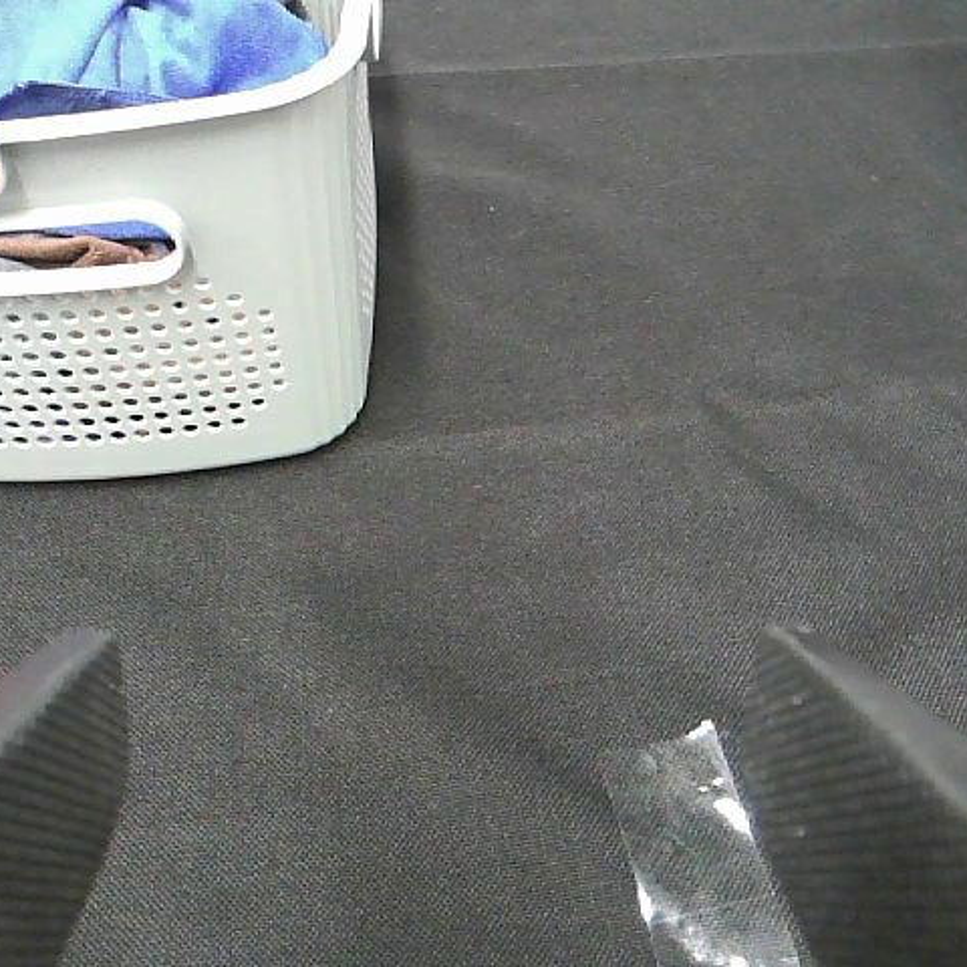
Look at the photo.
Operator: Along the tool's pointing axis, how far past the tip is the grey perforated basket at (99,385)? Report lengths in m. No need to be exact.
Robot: 0.29 metres
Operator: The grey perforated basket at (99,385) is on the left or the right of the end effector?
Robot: Left
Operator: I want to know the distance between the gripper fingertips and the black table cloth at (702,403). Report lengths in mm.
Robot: 393 millimetres
